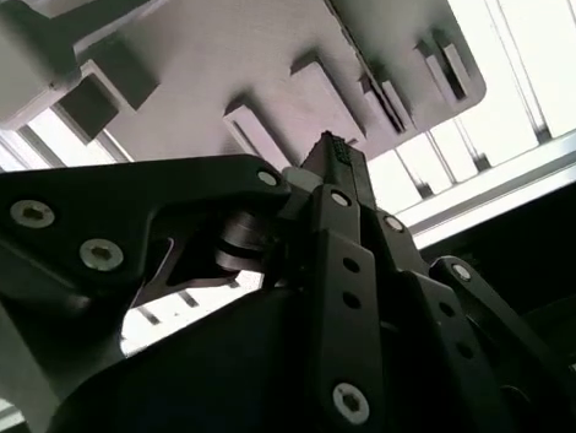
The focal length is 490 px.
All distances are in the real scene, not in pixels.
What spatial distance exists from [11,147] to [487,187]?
312mm

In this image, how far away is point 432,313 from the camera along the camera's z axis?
0.293 feet

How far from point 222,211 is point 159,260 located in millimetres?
17

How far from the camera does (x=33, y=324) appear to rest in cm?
7.3

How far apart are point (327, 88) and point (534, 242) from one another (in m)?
0.993

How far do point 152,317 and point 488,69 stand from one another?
30.8cm

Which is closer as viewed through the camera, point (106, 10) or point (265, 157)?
point (106, 10)

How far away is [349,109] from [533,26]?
109 mm

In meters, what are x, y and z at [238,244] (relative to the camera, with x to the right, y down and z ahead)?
(-0.011, 0.006, 0.111)

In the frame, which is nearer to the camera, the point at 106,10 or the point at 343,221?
the point at 343,221

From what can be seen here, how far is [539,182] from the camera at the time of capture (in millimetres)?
307

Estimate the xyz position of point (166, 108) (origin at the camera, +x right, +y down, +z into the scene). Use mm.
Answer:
(-72, -64, 288)

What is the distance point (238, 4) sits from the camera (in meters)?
0.252

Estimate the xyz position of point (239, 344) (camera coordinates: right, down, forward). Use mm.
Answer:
(-7, 19, 74)

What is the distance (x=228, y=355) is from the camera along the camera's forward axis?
0.233 feet

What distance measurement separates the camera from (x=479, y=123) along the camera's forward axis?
28.9 centimetres

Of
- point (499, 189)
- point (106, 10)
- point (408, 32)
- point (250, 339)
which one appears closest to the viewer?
point (250, 339)

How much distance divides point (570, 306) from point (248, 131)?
88.8 centimetres

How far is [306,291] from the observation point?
0.087 m

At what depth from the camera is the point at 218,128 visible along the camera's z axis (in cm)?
29.3

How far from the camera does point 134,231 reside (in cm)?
8.2

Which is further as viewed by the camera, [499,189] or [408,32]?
[499,189]

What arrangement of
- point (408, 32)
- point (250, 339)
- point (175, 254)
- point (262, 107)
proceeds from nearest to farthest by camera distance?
point (250, 339) → point (175, 254) → point (408, 32) → point (262, 107)
